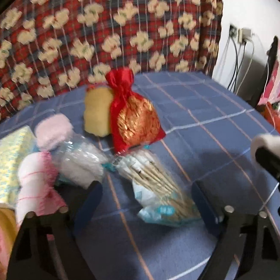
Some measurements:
For my depth test, please say which of the yellow sponge at 97,112 and the point at 224,84 is the farther object. The more distant is the point at 224,84.
For my depth test, please say which of the point at 199,48 and the pale pink fluffy cloth at 54,131 is the farther object. The more distant is the point at 199,48.
For my depth test, please say which of the point at 77,46 and the point at 237,124 is the farther object. The more distant is the point at 77,46.
For my depth test, please say which of the point at 57,181 and the point at 44,102 is the farther object. The more distant is the point at 44,102.
what is distance of the point at 205,248 to the camera
(in centimeters) Roughly is fine. Depth: 9 cm.
Q: distance between the yellow sponge at 97,112 and the pale pink fluffy cloth at 54,131? (in centimeters) Roughly is fine. It's about 8 cm.
